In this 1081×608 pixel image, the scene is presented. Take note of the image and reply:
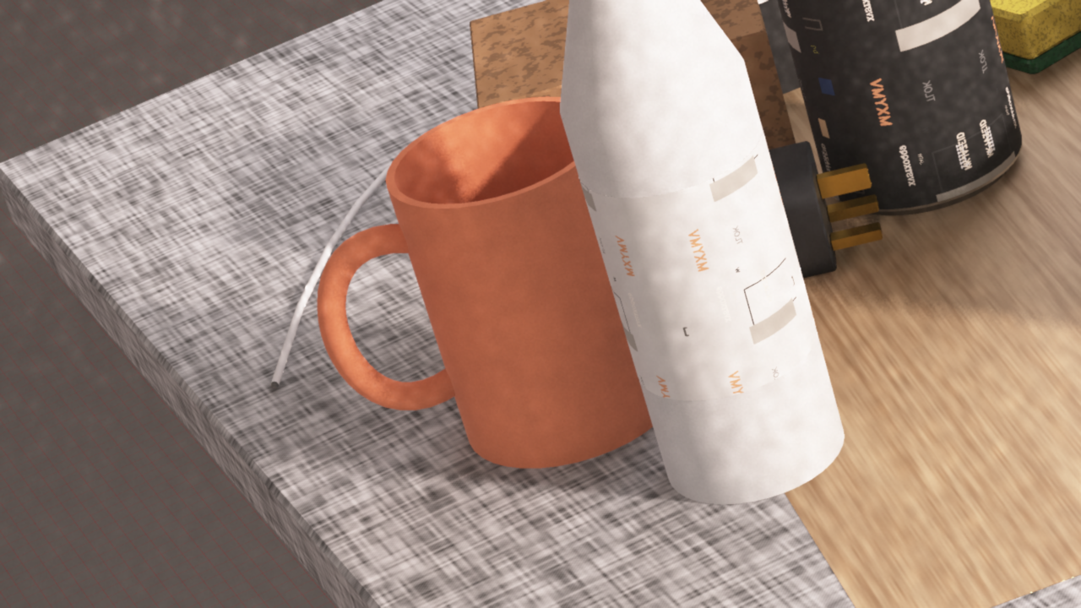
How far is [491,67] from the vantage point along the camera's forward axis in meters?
1.407

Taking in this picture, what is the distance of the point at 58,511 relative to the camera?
3283 millimetres

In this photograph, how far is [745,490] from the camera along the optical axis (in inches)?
48.11

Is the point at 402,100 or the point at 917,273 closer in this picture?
the point at 917,273

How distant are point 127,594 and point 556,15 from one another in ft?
5.774

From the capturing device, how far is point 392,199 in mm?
1260

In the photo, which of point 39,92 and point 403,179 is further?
point 39,92

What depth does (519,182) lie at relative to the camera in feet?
4.295

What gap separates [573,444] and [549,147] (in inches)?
4.13

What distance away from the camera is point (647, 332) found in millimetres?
1204

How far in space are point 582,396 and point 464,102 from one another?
320 millimetres

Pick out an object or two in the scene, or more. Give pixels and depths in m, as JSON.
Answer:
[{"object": "mug", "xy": [500, 291], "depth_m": 1.247}]

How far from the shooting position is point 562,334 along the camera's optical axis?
125.5 centimetres

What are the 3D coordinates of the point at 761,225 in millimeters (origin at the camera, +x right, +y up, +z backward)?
(69, 25, -1189)

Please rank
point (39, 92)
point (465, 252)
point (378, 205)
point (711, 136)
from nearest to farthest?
point (711, 136) < point (465, 252) < point (378, 205) < point (39, 92)

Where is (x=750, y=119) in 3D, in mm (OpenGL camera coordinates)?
(66, 58, -1181)

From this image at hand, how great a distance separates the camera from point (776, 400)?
1210mm

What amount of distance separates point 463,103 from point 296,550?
29.8 centimetres
